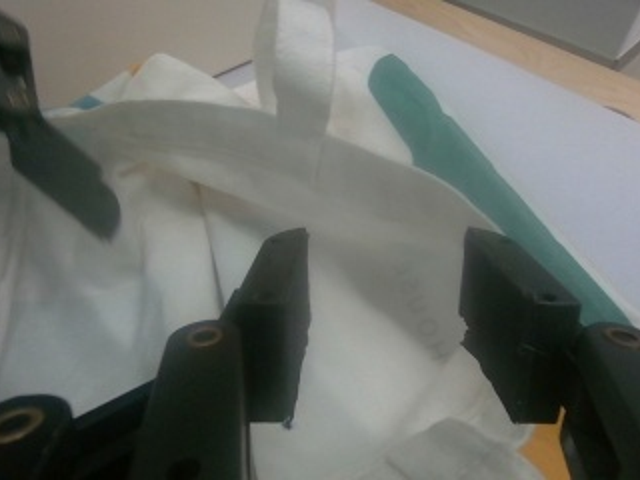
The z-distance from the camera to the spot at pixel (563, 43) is 1.482 m.
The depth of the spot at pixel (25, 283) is 0.235 m.
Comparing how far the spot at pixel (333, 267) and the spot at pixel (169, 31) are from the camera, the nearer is the spot at pixel (333, 267).
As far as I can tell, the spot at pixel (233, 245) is 0.225 m from the camera.
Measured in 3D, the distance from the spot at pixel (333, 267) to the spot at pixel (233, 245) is 0.053 m.
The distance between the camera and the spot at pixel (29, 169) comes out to 0.160 m.
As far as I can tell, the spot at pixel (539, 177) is 0.290 m from the camera.
